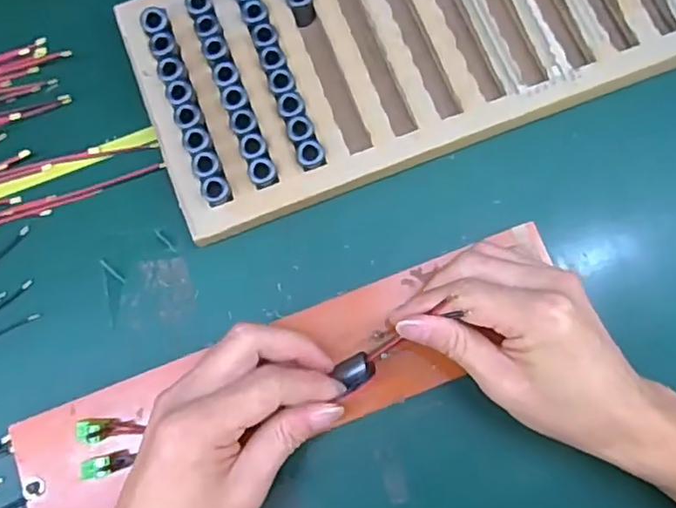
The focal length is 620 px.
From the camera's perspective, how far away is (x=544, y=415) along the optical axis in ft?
1.048

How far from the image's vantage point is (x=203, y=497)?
0.304 m

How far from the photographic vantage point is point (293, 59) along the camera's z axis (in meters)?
0.398

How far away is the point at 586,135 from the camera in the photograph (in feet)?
1.326

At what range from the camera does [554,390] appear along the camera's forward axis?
31.4 centimetres

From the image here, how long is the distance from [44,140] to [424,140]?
0.841ft

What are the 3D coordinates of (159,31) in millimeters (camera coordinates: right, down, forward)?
(-116, -146, 401)

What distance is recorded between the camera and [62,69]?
0.435 meters

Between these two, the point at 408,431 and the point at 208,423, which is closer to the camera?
the point at 208,423

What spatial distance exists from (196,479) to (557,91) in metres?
0.306

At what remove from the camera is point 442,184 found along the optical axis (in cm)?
39.3

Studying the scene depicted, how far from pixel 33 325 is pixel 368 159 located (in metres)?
0.238

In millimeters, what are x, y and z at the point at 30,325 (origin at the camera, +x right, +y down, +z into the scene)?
(-194, 44, 405)

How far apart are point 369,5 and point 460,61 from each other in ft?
0.234

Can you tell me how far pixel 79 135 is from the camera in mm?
424

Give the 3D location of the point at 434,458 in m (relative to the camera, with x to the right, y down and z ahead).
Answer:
(0.060, 0.125, 0.390)

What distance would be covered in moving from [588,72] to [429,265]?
6.38 inches

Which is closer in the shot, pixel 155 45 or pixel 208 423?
pixel 208 423

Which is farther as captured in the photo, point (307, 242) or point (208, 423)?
point (307, 242)

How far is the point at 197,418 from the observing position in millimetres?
303

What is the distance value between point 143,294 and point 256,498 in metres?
0.152
